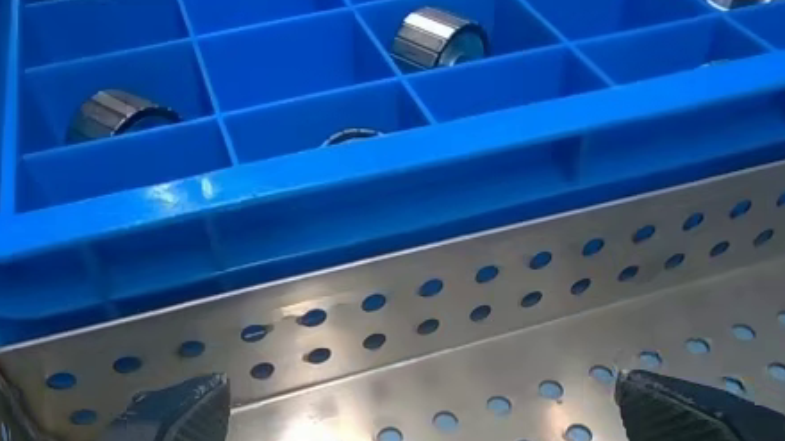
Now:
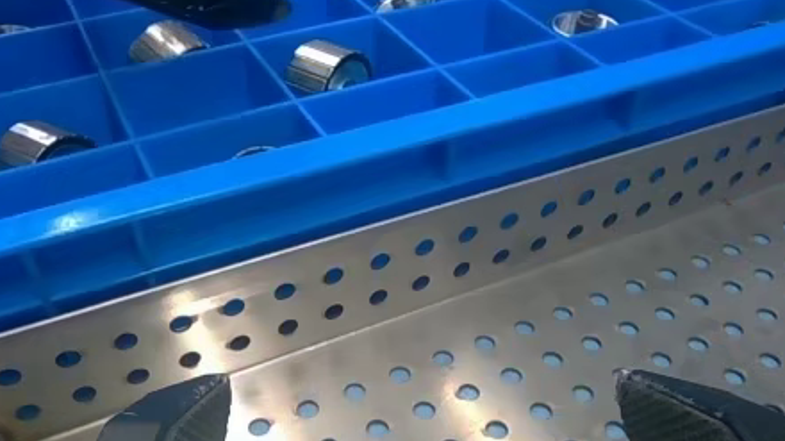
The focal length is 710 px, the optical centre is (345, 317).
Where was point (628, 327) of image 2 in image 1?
[780, 370]
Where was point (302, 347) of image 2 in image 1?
[389, 363]
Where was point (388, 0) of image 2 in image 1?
out of view
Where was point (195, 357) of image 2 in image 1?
[268, 369]
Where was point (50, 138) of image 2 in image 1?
[131, 109]
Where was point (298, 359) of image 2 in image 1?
[384, 375]
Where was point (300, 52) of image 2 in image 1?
[410, 21]
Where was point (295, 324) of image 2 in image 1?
[383, 338]
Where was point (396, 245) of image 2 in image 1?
[507, 256]
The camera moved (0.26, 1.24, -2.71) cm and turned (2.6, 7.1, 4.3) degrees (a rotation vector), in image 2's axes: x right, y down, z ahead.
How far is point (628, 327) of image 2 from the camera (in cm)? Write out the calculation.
In image 1: (780, 370)
Lens distortion: small
Without the rotation = (780, 370) rotated by (-2.6, -7.1, -4.3) degrees = (672, 370)
Parallax in x = 672 - 628 = 44 px
Pixels from centre = 672 - 345 = 327 px
Depth = (focal length · move right - pixels from centre · move ahead) / parallax = (710 · 0.26 - 327 · (-2.71)) / 44 = (184.6 - (-886.17)) / 44 = 1070.77 / 44 = 24.3 cm
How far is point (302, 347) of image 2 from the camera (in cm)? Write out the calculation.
In image 1: (389, 363)
Lens distortion: small
Without the rotation = (389, 363) rotated by (-2.6, -7.1, -4.3) degrees = (306, 395)
Parallax in y = 395 - 347 = 48 px
Pixels from centre = 395 - 317 = 78 px
Depth = (focal length · move down - pixels from centre · move ahead) / parallax = (710 · 1.24 - 78 · (-2.71)) / 48 = (880.4 - (-211.38)) / 48 = 1091.78 / 48 = 22.7 cm
